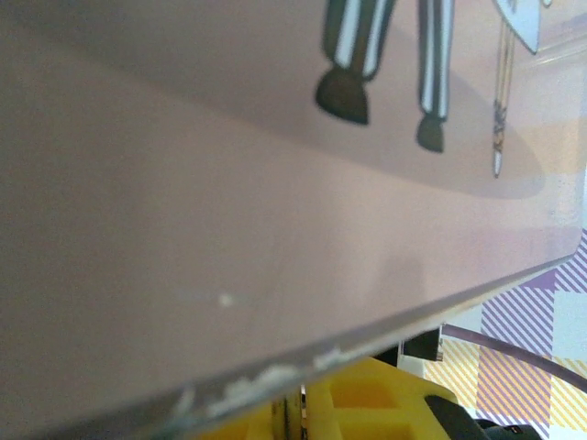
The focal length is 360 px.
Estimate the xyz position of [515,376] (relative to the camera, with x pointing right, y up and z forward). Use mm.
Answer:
(312, -213, 488)

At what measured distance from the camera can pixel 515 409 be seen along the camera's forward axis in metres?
0.483

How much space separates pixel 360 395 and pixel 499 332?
0.527 m

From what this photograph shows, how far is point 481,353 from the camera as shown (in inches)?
19.80

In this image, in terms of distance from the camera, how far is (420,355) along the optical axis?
0.186m

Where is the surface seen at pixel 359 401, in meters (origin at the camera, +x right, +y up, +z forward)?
(0.014, -0.036, 0.072)

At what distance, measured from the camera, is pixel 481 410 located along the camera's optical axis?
0.493 m

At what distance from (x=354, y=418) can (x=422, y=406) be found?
0.012 metres

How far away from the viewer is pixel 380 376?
0.229ft

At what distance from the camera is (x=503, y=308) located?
1.653ft

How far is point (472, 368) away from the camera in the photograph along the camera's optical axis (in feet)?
1.652

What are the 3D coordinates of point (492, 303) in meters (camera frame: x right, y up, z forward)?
(0.292, -0.118, 0.509)

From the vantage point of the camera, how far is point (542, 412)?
18.66 inches

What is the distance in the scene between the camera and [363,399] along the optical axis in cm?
7.2
